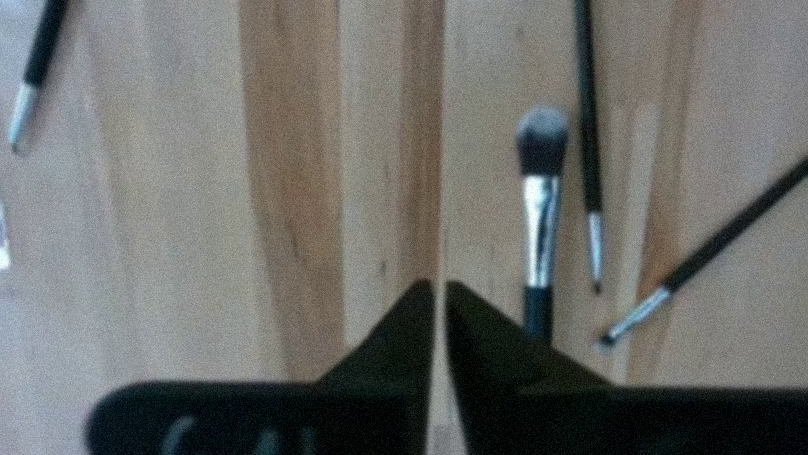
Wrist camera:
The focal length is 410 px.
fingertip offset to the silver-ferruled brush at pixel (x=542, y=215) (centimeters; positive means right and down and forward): (+4.8, -0.2, +7.1)
